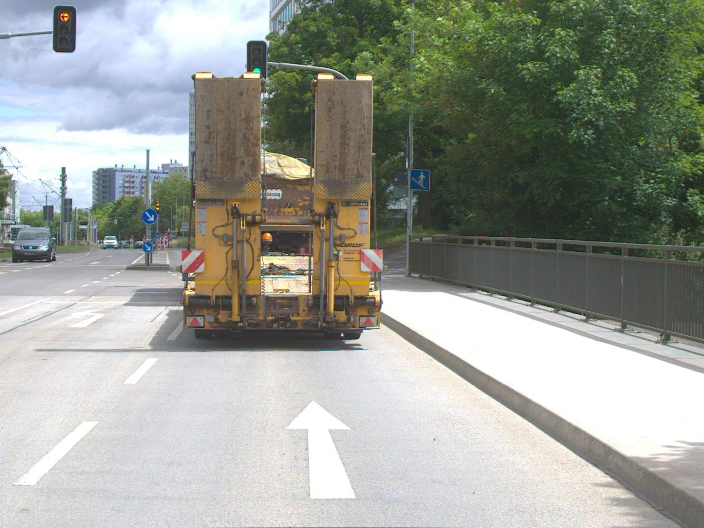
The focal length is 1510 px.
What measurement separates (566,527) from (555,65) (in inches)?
1049

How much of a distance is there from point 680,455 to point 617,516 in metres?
1.35

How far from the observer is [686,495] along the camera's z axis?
815cm

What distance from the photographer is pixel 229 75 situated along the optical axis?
725 inches

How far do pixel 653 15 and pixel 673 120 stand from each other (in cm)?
501

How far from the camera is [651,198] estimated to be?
3555 cm

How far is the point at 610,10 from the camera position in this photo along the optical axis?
3383 cm

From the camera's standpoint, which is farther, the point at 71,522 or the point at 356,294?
the point at 356,294

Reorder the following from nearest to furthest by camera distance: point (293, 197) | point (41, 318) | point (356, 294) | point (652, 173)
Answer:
point (356, 294)
point (41, 318)
point (293, 197)
point (652, 173)

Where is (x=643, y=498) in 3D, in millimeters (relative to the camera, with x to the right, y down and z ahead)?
(1674, 1336, 8685)

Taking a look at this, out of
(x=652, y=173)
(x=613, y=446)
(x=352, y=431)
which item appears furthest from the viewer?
(x=652, y=173)

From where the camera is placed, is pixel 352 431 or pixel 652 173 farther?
pixel 652 173

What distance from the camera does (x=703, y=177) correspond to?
3615cm

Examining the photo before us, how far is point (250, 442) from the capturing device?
1093cm

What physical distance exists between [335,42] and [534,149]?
17.7 m

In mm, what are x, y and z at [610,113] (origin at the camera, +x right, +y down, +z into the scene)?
(5797, -3342, 33838)

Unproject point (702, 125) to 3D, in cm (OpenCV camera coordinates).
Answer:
(930, -367, 4026)

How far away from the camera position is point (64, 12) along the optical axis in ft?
110

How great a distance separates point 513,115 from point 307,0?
1997 centimetres

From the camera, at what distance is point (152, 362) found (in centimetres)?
1759

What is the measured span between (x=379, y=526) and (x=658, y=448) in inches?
104

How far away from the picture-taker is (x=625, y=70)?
1375 inches

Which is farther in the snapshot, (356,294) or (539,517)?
(356,294)
